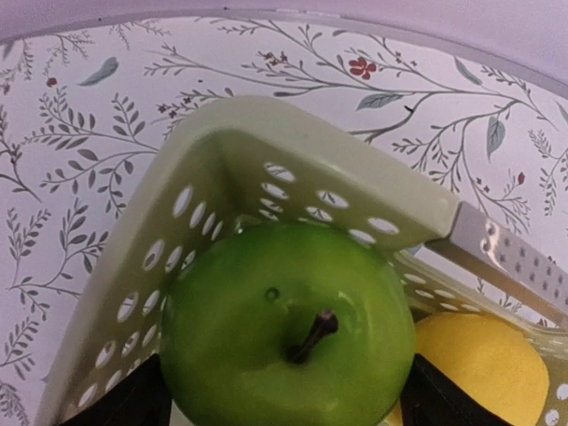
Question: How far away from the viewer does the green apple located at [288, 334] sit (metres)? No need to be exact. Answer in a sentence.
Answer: The green apple located at [288, 334] sits about 0.07 meters away.

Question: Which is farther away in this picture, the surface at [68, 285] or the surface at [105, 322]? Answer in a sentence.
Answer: It's the surface at [68, 285].

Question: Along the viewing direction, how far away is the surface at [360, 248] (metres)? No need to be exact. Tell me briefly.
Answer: Depth: 0.08 meters.

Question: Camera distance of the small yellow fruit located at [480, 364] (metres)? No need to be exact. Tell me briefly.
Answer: 0.09 meters or so.

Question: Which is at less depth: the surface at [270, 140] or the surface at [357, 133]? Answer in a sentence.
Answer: The surface at [270, 140] is the nearer one.

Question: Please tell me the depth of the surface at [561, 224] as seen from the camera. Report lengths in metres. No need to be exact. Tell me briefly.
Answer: 0.16 meters from the camera.

